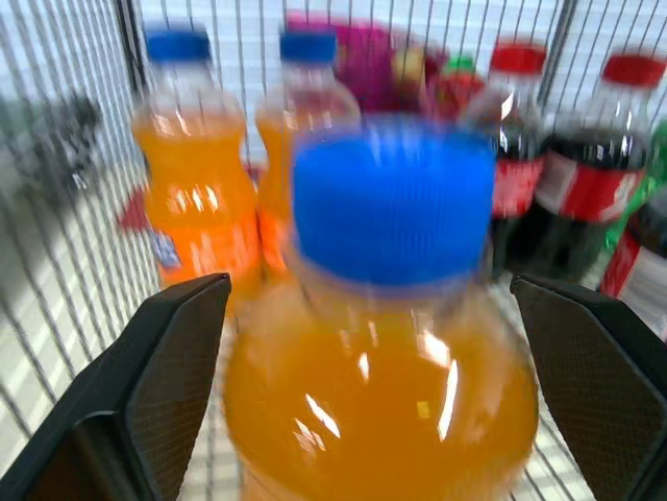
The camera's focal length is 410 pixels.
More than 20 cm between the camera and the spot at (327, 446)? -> No
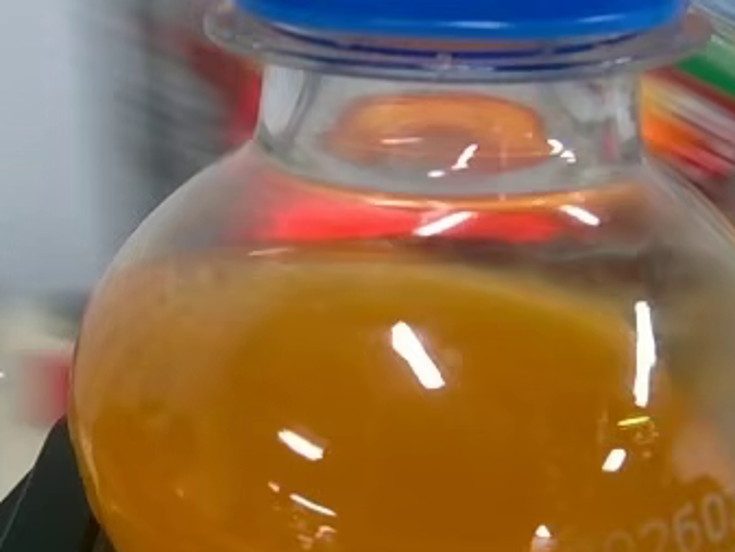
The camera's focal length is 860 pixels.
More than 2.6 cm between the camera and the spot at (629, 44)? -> Yes
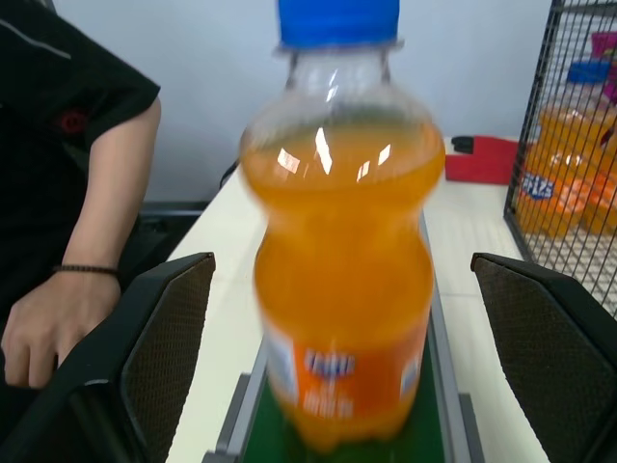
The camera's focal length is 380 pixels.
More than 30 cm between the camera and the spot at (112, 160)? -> Yes
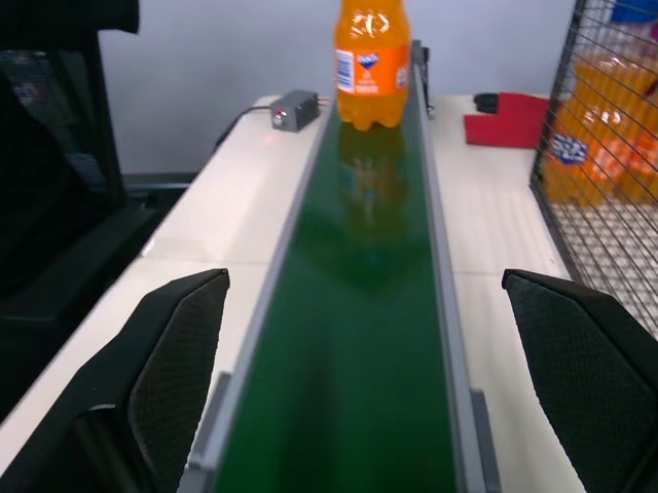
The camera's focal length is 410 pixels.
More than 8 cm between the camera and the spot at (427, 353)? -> Yes
